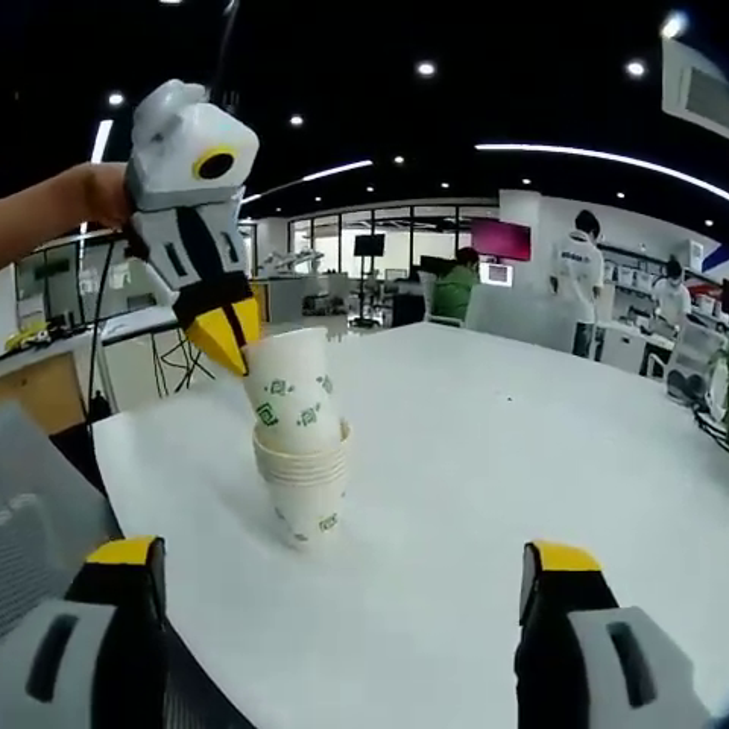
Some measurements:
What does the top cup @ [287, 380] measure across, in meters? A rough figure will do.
approximately 0.06 meters
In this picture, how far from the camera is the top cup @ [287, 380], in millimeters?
approximately 203 millimeters
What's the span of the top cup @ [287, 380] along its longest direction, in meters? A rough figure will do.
approximately 0.08 meters
